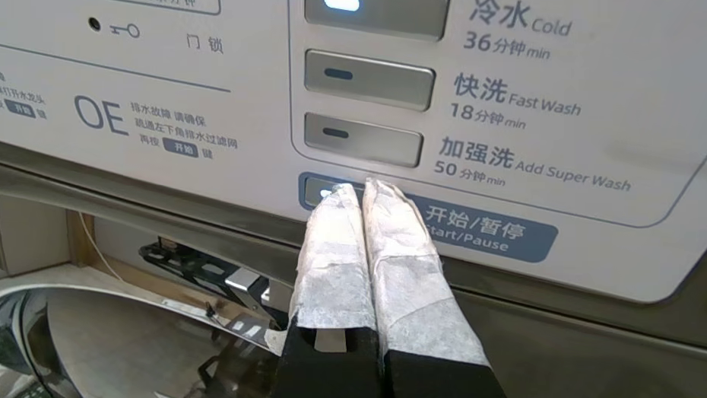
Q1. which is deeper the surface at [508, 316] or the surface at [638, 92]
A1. The surface at [508, 316].

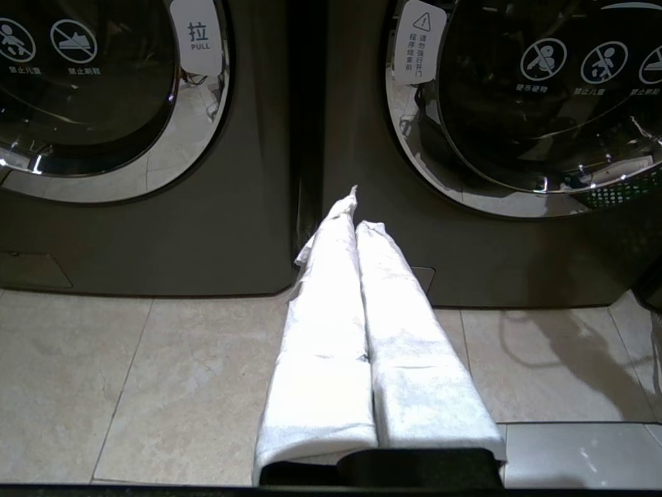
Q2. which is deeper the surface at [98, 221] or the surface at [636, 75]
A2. The surface at [98, 221].

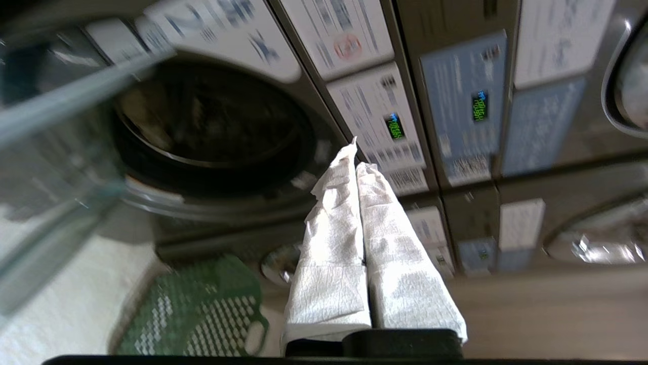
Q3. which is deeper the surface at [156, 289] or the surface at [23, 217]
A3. The surface at [156, 289].

